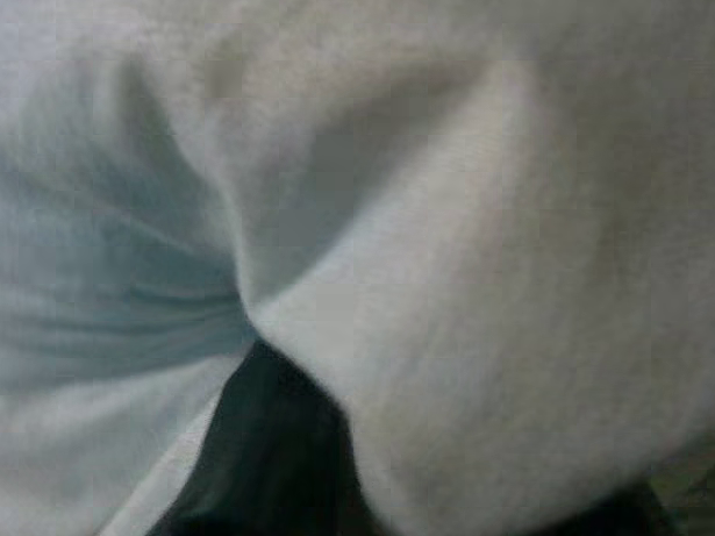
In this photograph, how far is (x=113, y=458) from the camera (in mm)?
94

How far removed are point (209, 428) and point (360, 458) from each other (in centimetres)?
1.9

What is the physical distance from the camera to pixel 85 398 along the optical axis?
9.5 centimetres

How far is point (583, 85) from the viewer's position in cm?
7.8

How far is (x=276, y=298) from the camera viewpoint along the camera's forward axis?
0.199 ft

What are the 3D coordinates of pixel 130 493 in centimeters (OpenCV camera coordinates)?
(-4.3, 4.3, 9.0)

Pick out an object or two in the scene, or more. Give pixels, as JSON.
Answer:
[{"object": "pillow cloth", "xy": [448, 219]}]

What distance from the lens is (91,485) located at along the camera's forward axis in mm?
96

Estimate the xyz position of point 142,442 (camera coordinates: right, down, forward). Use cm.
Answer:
(-4.2, 3.4, 9.2)

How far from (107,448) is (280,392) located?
5.8 centimetres

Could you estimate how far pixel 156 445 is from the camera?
0.298 ft

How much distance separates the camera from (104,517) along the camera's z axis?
0.095 metres

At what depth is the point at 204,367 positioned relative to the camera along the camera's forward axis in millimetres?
90
